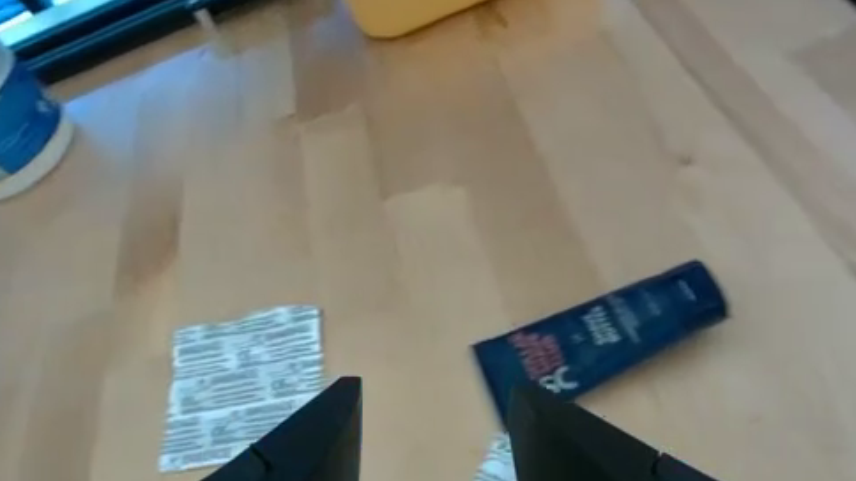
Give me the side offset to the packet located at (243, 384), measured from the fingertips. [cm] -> Left by 8.4 cm.
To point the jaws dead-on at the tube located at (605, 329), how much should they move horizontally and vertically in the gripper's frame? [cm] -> Right by 8.3 cm and down by 3.6 cm.
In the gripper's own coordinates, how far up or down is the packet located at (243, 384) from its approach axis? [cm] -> Down by 9.0 cm.
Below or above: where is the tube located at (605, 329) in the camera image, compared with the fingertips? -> Above.
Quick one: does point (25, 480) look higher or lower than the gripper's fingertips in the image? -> Lower.
